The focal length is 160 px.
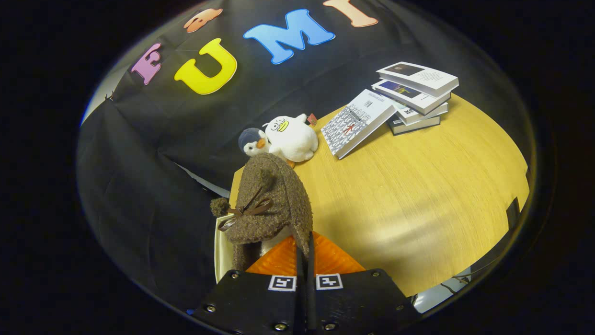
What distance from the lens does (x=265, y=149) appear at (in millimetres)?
513

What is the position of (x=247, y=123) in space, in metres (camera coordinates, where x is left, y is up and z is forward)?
(0.265, 0.267, 0.773)

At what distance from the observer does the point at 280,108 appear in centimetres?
74.3

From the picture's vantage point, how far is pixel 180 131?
2.295 ft

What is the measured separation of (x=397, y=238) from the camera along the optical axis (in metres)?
0.26

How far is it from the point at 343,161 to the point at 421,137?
26.0 cm

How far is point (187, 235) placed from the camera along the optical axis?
645mm

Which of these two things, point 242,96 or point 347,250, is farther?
point 242,96

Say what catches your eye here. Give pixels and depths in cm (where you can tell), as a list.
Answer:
- books [406,97]: 32.7 cm
- fuzzy brown shoe [270,205]
- table [416,194]: 28.4 cm
- storage box [223,252]: 31.0 cm

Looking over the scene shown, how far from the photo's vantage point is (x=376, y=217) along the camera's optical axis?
0.32 m

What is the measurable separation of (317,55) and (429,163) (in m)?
0.69

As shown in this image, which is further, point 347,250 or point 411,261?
point 347,250

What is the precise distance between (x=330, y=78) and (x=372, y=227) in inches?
29.18

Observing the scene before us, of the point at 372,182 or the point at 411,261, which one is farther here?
the point at 372,182

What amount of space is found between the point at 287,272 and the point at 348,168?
0.40 meters

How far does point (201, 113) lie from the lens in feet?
2.22

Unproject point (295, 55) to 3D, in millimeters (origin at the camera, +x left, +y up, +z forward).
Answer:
(19, 595, 547)

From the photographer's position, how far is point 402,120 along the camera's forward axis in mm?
364
